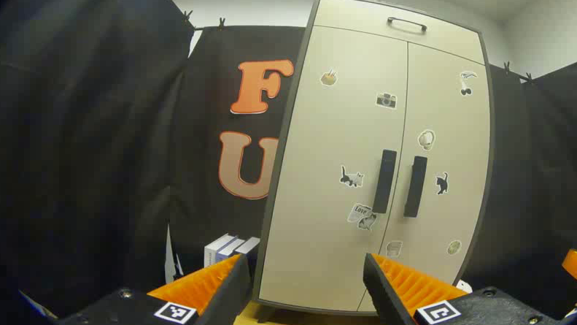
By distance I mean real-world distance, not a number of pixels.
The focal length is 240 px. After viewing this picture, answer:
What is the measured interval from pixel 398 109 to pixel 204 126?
2.975 ft

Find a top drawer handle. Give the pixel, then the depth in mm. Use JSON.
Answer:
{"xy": [424, 28], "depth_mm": 468}

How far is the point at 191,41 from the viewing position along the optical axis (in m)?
1.138

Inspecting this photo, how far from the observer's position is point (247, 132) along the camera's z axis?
1.059 m

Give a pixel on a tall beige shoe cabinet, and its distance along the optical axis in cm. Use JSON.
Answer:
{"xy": [317, 171], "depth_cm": 49.2}

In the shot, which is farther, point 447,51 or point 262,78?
point 262,78

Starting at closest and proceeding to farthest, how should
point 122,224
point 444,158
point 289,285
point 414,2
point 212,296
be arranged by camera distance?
point 212,296
point 444,158
point 289,285
point 122,224
point 414,2

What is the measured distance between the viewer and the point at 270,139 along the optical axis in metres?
1.042

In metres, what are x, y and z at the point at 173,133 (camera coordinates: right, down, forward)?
(-0.601, -0.160, 1.099)

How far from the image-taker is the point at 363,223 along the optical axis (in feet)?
1.555

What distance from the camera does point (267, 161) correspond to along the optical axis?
104.2 cm

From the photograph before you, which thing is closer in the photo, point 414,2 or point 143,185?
point 143,185

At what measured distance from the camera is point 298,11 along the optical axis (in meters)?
1.139

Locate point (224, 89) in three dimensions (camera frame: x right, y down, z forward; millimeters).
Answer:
(-327, -406, 1083)

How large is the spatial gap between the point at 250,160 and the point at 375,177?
68.4 centimetres

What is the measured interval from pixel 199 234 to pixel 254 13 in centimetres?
148.0

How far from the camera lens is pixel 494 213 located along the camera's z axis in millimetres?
793

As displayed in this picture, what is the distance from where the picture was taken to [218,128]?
1.078 meters

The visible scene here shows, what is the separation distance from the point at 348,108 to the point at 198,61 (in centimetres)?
101.0
